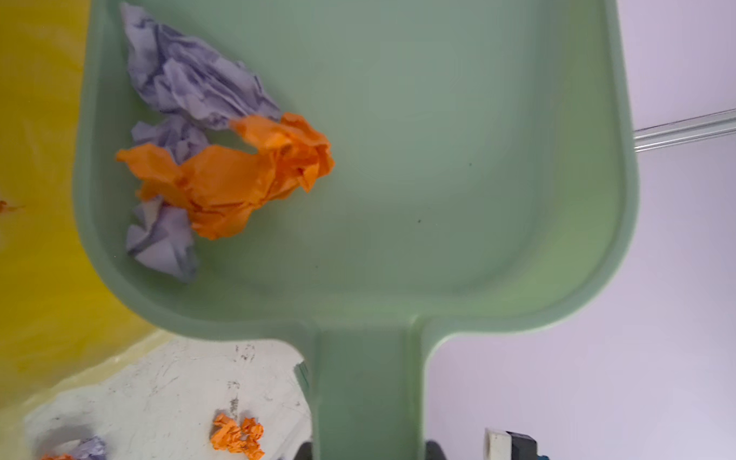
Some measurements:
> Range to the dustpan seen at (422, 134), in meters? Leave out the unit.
0.13
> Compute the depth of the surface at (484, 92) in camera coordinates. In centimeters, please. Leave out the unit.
13
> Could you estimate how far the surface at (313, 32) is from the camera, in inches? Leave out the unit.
5
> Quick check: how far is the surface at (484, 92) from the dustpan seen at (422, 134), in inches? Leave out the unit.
1
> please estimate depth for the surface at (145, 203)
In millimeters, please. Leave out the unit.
100
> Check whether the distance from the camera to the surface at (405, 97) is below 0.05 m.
Nope
